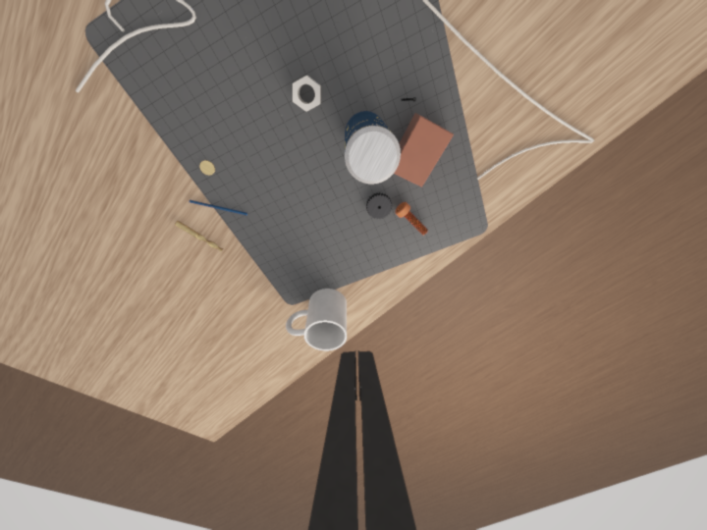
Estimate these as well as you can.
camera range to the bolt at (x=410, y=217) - 0.44 m
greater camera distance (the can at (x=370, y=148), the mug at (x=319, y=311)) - the mug
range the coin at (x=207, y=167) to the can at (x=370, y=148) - 0.26 m
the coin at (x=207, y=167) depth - 0.41 m
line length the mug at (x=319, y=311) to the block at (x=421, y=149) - 0.28 m
